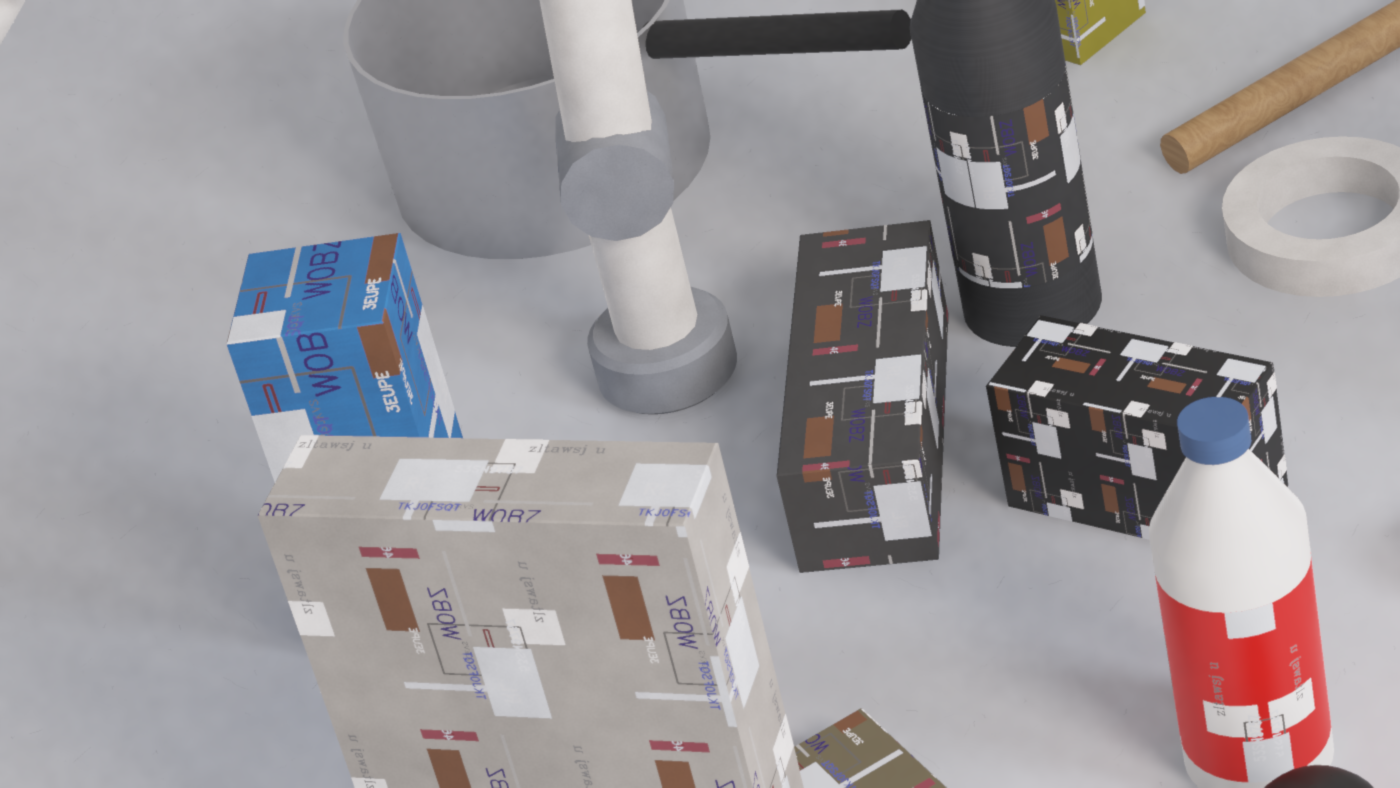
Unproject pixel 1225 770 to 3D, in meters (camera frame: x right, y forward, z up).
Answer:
(0.236, 1.568, -0.169)

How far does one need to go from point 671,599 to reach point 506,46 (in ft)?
2.711

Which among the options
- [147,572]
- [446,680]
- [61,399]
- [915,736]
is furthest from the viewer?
[61,399]

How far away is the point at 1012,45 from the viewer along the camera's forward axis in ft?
5.779

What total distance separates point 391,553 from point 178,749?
0.370m

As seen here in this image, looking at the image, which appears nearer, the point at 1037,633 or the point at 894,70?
the point at 1037,633

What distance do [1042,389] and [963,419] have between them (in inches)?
5.03

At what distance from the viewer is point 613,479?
140.4 cm

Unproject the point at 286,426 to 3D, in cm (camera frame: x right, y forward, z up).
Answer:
(-20.0, 168.9, -1.6)

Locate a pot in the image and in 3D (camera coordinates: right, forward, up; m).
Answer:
(506, 140), at (-0.110, 1.980, 0.144)

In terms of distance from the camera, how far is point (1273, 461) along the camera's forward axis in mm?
1720

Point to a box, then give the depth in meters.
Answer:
(865, 399), 1.758 meters

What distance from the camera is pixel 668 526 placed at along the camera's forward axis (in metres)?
1.376

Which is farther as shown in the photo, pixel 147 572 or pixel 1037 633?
pixel 147 572

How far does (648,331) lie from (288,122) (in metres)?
0.428

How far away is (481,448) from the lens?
1438 millimetres

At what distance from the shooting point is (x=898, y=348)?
70.33 inches

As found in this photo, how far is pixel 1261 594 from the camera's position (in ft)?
4.922

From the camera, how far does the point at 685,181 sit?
2.055 metres
